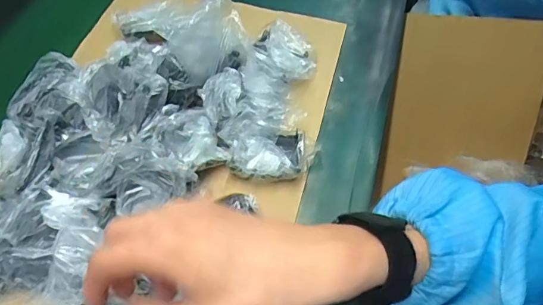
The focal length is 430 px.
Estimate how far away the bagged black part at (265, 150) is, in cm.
42.9
